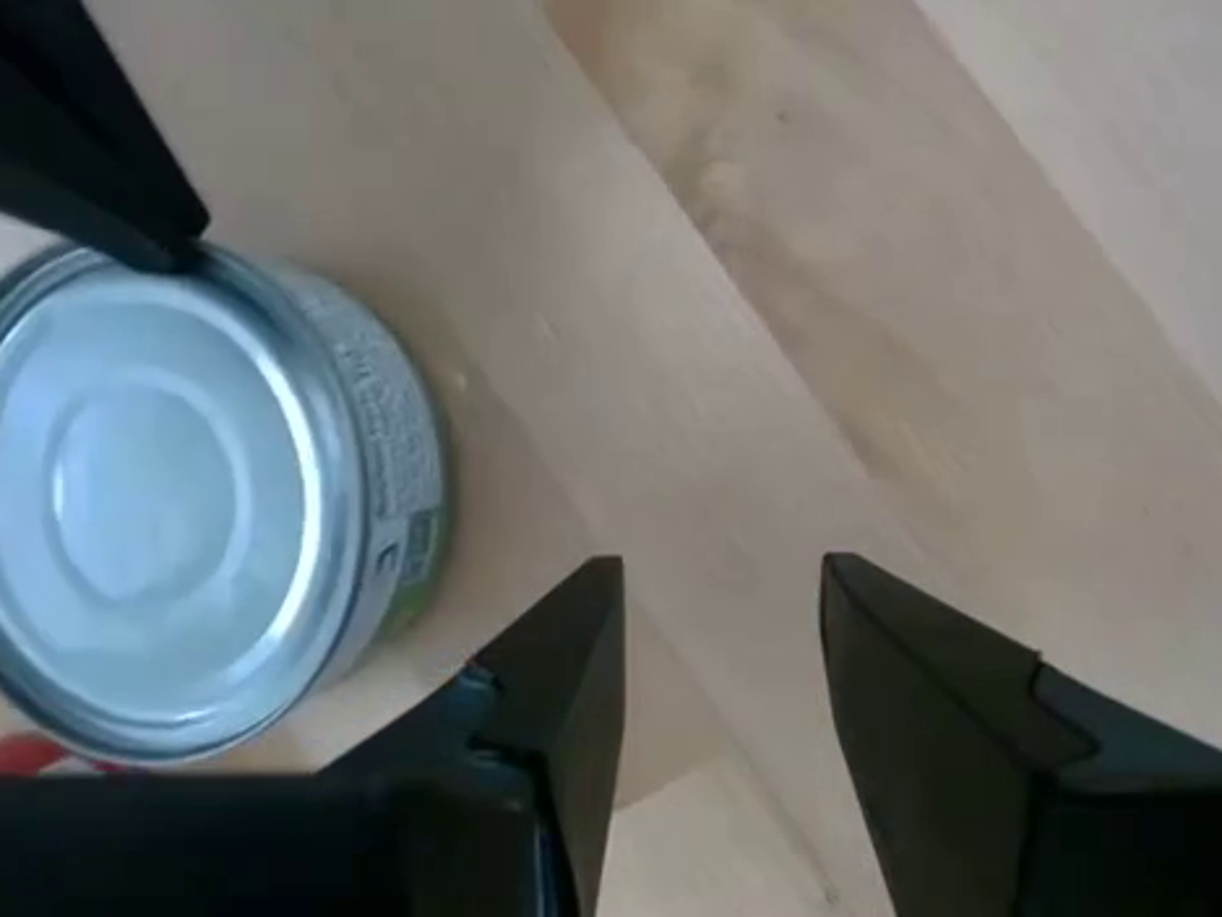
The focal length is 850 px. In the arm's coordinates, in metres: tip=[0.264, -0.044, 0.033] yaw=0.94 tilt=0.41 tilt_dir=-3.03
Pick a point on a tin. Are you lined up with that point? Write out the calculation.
Tin: pixel (162, 540)
Where the gripper would land: (764, 537)
Error right in the image ≈ -0.080 m
Error up in the image ≈ 0.003 m
Image right, in the arm's axes = (cos(yaw), sin(yaw)) = (cos(0.94), sin(0.94)) = (0.590, 0.808)
Image up, in the arm's axes = (-sin(yaw), cos(yaw)) = (-0.808, 0.590)
Move = error right × image right + error up × image up = -0.080 × (0.590, 0.808) + 0.003 × (-0.808, 0.590) = (-0.050, -0.063) m
Target = tip + move = (0.264, -0.044) + (-0.050, -0.063) = (0.214, -0.107) m
Length of the move = √((-0.050)² + (-0.063)²) = 0.080 m
Lined up (within 0.02 m)? 0.080 ≥ 0.02, so no
